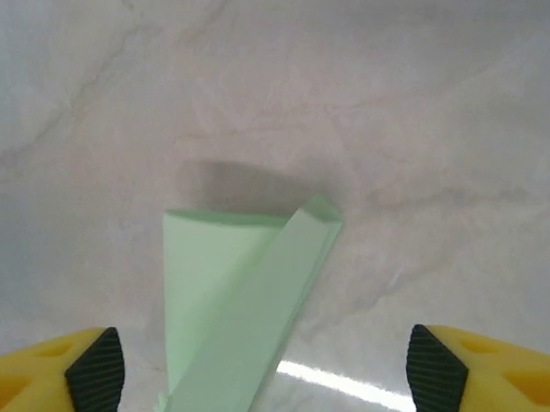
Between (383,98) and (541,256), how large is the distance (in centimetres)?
7.8

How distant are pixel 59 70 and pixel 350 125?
0.171m

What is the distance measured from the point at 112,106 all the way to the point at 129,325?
0.122 meters

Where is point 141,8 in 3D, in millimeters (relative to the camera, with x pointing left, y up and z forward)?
(66, 98, 204)

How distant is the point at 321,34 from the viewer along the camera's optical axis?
0.170 meters

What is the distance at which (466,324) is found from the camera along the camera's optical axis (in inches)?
6.49

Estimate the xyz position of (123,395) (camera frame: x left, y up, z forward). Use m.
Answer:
(0.089, -0.111, 0.252)

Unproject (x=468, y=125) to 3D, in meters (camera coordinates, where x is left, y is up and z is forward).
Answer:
(-0.069, 0.029, 0.153)

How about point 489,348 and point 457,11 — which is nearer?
point 489,348

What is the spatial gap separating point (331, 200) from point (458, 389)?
0.362ft

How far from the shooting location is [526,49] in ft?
0.466

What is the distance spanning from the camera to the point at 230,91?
19.1cm

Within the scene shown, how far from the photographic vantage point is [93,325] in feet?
0.835

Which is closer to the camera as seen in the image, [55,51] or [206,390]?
[206,390]

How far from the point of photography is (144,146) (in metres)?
0.217

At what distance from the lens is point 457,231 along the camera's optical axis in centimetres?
16.1

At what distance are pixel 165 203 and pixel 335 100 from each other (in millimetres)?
101

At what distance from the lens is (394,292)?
17.4cm

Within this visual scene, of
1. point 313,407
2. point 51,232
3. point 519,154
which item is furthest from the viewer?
point 51,232

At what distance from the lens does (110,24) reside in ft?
0.701

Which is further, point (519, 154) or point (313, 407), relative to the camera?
point (313, 407)

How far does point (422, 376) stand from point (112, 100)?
0.197m

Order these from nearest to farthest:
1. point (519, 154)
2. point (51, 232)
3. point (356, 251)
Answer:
point (519, 154), point (356, 251), point (51, 232)
